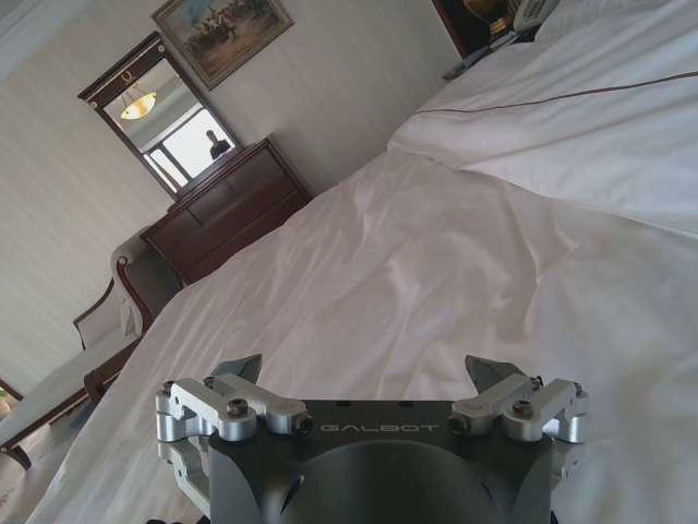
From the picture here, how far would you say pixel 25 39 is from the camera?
293.9 centimetres

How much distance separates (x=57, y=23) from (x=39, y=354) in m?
2.69

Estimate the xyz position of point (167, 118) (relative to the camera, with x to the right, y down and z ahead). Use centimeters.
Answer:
(-133.9, -111.6, 321.8)

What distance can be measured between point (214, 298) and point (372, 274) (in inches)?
26.55

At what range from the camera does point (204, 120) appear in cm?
325.5

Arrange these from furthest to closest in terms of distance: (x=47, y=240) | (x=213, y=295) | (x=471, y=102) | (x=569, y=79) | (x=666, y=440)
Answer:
(x=47, y=240)
(x=213, y=295)
(x=471, y=102)
(x=569, y=79)
(x=666, y=440)

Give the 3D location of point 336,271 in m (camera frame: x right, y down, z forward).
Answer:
(-0.015, 0.012, 0.867)

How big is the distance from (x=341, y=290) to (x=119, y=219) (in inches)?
128.64

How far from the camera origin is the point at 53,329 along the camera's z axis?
12.106ft

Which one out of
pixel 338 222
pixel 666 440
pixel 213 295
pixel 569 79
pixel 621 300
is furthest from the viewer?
pixel 213 295

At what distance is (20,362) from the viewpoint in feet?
12.31

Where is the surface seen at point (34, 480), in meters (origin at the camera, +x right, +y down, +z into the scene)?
(-2.161, 1.504, 2.956)

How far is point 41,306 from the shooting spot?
11.856 ft

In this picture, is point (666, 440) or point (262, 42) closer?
point (666, 440)

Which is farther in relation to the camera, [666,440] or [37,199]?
[37,199]

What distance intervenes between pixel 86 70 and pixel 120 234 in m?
1.24

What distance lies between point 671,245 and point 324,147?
10.504ft

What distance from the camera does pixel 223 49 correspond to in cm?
312.0

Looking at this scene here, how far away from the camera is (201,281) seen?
166.5 centimetres

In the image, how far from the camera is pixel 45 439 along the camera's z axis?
11.967ft

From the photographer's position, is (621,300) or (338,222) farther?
(338,222)

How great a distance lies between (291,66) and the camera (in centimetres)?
321.3

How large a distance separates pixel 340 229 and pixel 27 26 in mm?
3235
